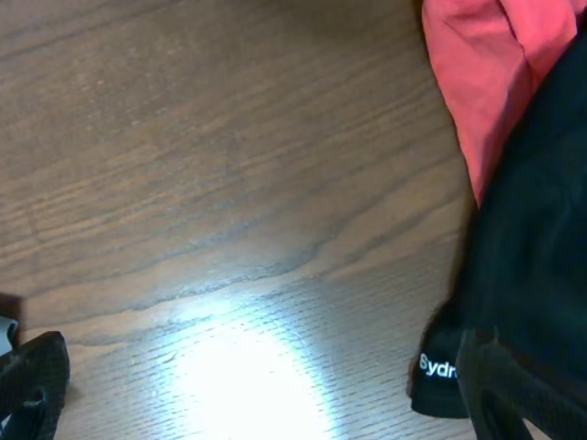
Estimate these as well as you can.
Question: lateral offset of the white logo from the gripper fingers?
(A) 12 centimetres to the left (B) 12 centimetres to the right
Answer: (B)

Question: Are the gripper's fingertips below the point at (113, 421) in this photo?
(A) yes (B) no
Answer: (B)

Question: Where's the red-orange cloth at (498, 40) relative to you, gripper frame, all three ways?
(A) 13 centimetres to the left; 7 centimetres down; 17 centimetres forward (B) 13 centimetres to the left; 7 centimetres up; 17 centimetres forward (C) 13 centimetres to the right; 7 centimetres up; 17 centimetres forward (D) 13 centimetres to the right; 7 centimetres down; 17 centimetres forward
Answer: (C)

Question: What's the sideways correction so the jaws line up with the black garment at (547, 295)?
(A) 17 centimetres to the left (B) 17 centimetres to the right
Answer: (B)

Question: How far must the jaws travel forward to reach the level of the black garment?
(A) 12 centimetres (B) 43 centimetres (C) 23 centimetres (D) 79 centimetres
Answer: (A)

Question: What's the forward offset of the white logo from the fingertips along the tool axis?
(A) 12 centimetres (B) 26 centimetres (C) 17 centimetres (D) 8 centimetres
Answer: (A)

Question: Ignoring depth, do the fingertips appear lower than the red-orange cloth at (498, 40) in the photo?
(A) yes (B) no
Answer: (A)

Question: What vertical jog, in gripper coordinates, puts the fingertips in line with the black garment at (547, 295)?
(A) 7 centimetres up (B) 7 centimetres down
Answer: (B)

